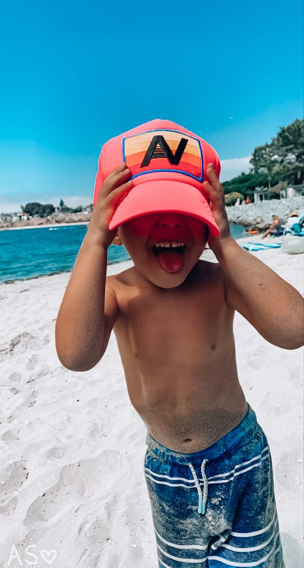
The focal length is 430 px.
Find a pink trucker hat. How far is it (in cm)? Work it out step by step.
Pixel: (160, 172)
Edge pixels: (100, 154), (207, 193)
Span in pixels = sqrt((207 - 100)^2 + (193 - 154)^2) = 114 px
Actual span: about 16.5 cm
Depth = focal length * actual span / span in pixels = 430 * 16.5 / 114 = 62.2 cm
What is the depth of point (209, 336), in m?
0.73
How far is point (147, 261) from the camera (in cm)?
65.4
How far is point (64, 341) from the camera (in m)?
0.64
